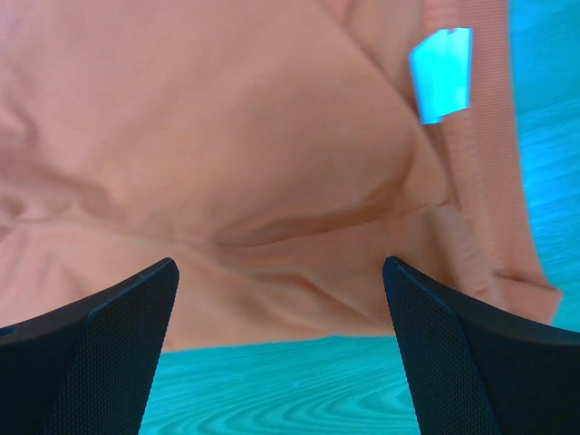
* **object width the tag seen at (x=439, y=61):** 20 millimeters
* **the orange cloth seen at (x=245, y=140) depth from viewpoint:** 158 millimeters
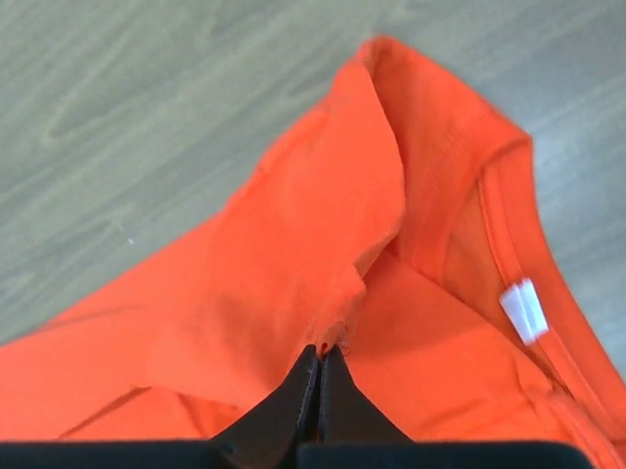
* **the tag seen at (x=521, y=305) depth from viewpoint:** 252 millimeters
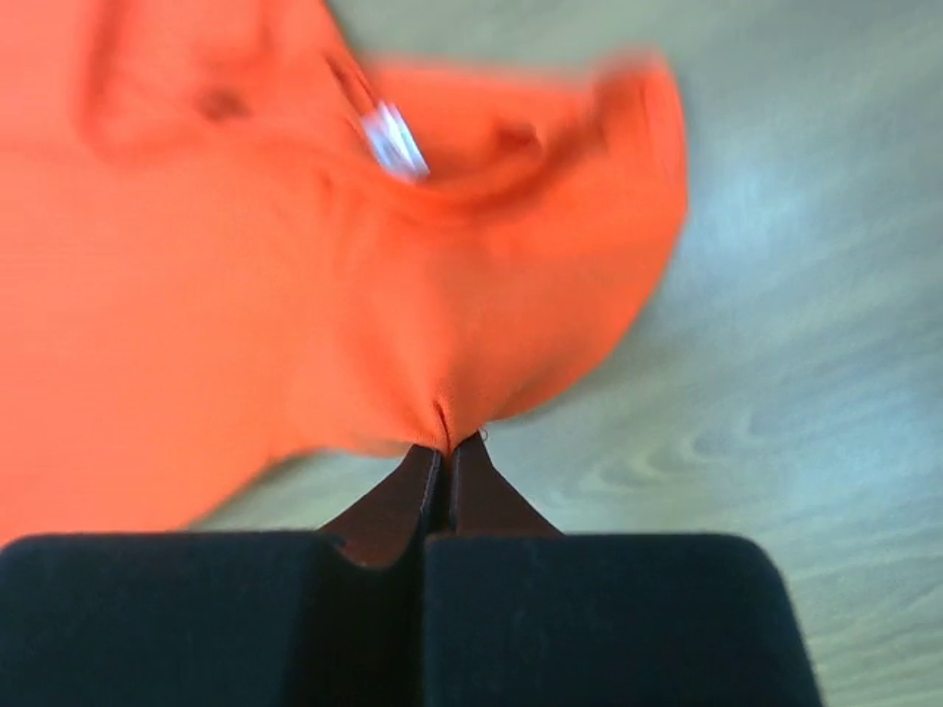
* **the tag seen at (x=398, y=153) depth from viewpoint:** 264 millimeters
